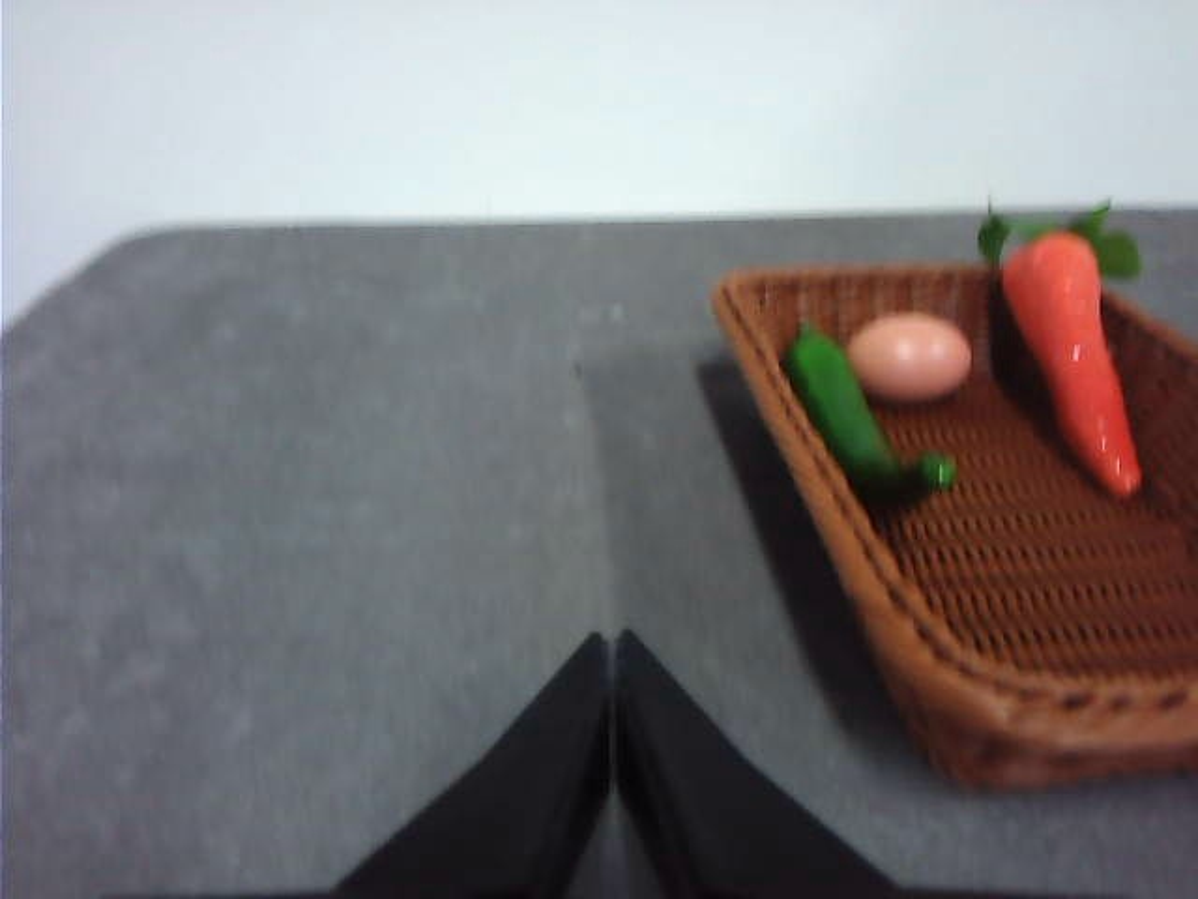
- Set the gripper width for the peach-brown egg: how wide is it?
a. 0.033 m b. 0.057 m
- b
- Can you measure the brown wicker basket at (1024, 600) to the peach-brown egg at (908, 356)?
a. 0.071 m b. 0.037 m c. 0.264 m d. 0.137 m
- d
